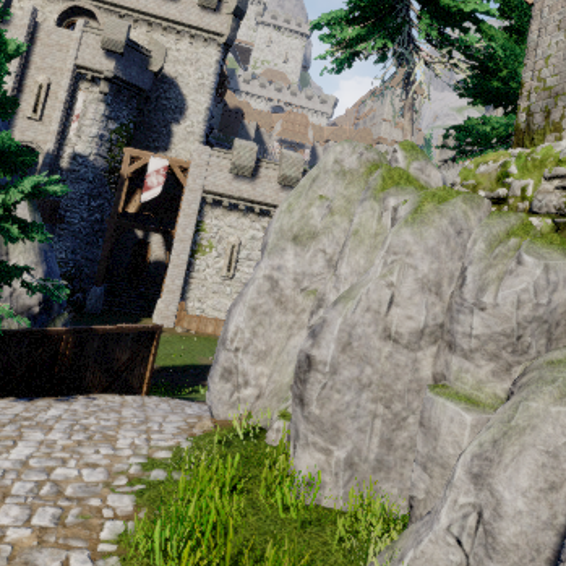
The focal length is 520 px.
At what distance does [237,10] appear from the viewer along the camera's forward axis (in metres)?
35.1

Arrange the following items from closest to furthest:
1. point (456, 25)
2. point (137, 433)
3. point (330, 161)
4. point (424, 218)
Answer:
1. point (424, 218)
2. point (137, 433)
3. point (330, 161)
4. point (456, 25)

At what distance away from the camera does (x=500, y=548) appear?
4.69 m

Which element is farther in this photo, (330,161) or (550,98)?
(330,161)

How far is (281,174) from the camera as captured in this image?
30.9m

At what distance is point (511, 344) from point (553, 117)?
12.9 ft

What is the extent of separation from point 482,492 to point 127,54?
3279 cm

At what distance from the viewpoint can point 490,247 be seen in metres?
6.44

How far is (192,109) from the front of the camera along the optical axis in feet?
118

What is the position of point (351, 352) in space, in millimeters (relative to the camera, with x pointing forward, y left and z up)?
(6632, -847, -788)

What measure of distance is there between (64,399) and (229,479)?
6.83 m

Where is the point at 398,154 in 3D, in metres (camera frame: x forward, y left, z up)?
(11.04, -2.54, 2.87)

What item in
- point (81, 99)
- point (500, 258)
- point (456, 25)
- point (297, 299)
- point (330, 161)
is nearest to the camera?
point (500, 258)

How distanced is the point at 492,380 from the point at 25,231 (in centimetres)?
981

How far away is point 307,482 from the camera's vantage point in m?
6.38

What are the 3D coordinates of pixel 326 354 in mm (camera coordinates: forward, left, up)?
(6616, -545, -805)

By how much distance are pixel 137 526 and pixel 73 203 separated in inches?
1153

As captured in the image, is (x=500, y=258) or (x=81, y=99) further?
(x=81, y=99)

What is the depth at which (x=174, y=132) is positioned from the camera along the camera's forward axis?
1411 inches

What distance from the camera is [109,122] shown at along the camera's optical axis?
31.7 m

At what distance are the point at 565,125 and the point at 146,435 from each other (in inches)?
310

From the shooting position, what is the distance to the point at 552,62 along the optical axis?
300 inches

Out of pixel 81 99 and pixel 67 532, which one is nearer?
pixel 67 532
